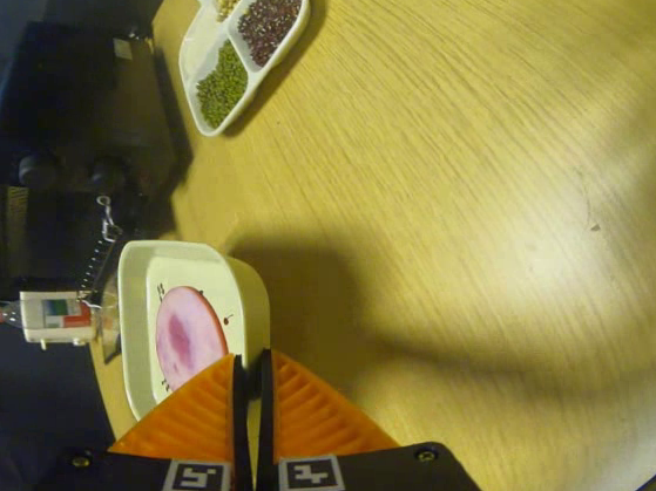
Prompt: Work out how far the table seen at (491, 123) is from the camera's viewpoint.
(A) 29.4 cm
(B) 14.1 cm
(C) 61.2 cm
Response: B

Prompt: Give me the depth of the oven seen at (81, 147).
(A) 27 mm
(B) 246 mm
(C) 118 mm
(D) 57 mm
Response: B

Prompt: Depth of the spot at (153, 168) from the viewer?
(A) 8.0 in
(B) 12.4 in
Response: B

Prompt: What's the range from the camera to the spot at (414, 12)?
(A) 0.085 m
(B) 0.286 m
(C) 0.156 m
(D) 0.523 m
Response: C

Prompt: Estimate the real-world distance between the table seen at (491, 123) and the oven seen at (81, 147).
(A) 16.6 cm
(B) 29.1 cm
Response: B

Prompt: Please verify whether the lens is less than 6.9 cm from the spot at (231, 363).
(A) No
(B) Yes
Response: A

